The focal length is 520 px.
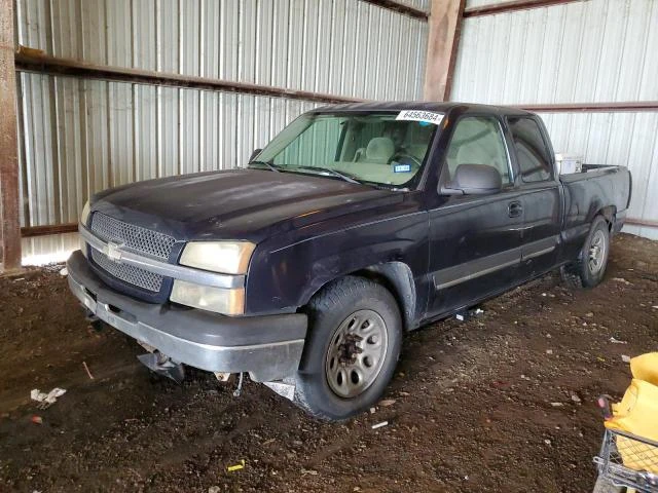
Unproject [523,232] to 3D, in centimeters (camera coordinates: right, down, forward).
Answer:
(152, -11, 408)

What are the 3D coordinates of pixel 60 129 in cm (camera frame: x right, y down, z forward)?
(-305, -132, 593)

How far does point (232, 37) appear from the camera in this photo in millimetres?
7422

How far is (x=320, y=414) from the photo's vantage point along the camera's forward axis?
288 centimetres

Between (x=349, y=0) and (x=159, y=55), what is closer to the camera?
(x=159, y=55)

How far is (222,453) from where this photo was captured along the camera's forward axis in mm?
2689

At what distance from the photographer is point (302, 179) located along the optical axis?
346 cm

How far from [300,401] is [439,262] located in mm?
1247

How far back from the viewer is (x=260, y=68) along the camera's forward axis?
7.88m

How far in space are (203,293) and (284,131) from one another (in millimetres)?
2254

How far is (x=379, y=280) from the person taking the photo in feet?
10.3

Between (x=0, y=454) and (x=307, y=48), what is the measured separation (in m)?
7.47

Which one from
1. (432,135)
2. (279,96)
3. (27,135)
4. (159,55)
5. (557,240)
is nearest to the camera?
(432,135)

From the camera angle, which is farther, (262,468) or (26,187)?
(26,187)

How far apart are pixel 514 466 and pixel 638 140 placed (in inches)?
315

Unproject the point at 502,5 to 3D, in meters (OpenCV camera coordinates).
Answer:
(3.35, -4.66, 10.09)

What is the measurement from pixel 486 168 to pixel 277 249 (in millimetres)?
1559

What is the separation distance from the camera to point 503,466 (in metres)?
2.66

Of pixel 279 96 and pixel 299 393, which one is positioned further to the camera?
pixel 279 96

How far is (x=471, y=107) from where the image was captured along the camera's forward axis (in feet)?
12.5

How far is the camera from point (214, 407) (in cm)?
312

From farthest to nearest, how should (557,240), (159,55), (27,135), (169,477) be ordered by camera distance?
(159,55) → (27,135) → (557,240) → (169,477)

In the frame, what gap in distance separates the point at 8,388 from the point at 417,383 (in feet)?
8.51
